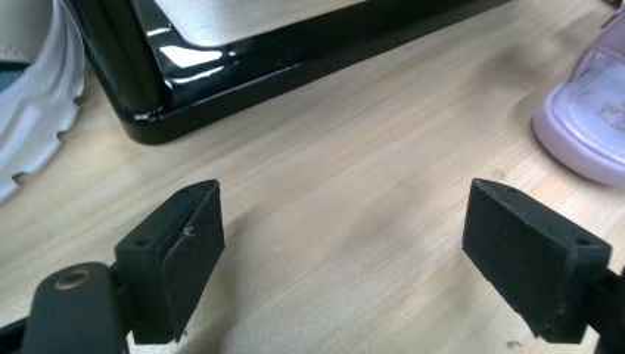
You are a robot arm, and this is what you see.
When you look at this picture and think about how far things are from the camera, which would you say is nearer, point (381, 180) or point (86, 236)? Reply in plain English. -> Pretty sure it's point (86, 236).
what depth is point (182, 310) at
Give it in m. A rough figure will do. Reply in plain English. -> 0.07m or so.
Work out how far point (534, 149) is from the camera's viewpoint. Give it in m. A rough figure will do. Reply in plain English. -> The depth is 0.15m.
Point (50, 44) to point (534, 149), how far? Give it in m. A rough figure will do. Reply in plain English. -> My estimate is 0.20m.
Judging from the image, how far is point (182, 310) from point (553, 272)? Give it in m. A rough figure will do. Reply in plain English. -> Best guess: 0.07m.
Give the depth of point (553, 272) relative to the camera. Give it in m. A rough figure will do. Reply in plain English. -> That's 0.06m.
Estimate depth: point (199, 70). Give it in m. A rough figure will do. Reply in plain English. -> Roughly 0.13m.
